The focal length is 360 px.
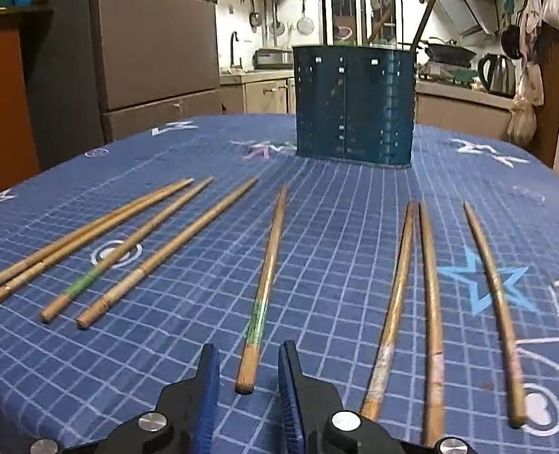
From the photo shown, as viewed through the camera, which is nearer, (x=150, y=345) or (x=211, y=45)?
(x=150, y=345)

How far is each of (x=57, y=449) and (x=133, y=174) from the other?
384mm

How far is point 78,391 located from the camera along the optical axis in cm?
11.9

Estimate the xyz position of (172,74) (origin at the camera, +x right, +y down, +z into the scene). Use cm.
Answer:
(-31.8, -47.9, 101.4)

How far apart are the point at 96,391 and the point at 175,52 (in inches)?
43.49

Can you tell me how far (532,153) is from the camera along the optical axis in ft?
3.906

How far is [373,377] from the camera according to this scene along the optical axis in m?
0.129

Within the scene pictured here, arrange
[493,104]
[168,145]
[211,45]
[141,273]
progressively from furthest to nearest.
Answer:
[493,104] > [211,45] > [168,145] > [141,273]

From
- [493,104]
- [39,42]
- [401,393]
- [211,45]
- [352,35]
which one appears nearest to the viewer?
[401,393]

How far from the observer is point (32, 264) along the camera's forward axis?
0.696 feet

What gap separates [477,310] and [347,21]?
11.899ft

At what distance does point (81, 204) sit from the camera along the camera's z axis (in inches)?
12.67

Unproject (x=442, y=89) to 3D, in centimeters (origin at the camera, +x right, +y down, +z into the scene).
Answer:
(71.5, -60.8, 138.1)

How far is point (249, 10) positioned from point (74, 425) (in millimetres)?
3377

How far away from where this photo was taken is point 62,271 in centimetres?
20.6

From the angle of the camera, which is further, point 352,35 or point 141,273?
point 352,35

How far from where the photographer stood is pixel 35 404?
0.356 ft

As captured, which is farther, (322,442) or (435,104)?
(435,104)

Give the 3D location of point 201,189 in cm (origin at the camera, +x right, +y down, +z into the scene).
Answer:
(-7.4, -3.6, 33.6)

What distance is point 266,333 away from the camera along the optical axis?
15.8cm

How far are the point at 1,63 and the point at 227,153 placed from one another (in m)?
0.780

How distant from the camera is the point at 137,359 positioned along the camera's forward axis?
0.140 m

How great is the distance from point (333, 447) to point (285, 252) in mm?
159
